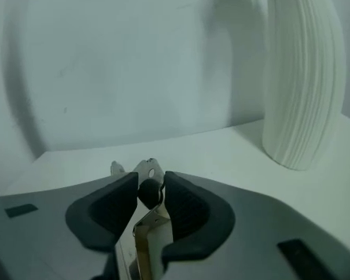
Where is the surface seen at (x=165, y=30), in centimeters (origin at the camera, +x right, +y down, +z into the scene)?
(-0.8, -15.8, 12.9)

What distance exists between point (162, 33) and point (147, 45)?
0.097 ft

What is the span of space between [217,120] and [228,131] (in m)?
0.031

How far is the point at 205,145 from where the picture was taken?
18.9cm

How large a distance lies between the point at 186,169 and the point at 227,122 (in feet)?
0.403

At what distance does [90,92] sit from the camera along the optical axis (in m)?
0.180

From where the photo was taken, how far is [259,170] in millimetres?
129

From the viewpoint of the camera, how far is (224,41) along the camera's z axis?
0.139 meters

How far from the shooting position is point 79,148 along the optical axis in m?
0.266

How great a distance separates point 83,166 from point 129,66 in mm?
211

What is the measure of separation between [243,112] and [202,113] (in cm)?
7.8

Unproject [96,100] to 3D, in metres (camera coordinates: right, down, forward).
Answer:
(-0.151, -0.071, 0.191)

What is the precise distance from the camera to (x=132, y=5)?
99mm

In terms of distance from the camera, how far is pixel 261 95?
0.189 metres

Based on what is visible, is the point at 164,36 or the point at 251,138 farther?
the point at 251,138

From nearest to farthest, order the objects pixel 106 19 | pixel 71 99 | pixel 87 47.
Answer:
pixel 106 19 → pixel 87 47 → pixel 71 99

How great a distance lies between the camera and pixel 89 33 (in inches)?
4.55

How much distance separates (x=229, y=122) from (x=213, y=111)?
0.040 m

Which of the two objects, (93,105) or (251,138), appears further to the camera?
(93,105)

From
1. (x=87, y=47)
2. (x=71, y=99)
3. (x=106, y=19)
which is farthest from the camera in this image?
(x=71, y=99)

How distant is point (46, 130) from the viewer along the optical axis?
0.236 meters

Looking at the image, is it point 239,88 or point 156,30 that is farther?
point 239,88

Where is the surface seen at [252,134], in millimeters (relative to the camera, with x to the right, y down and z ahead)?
(120, -4, 176)
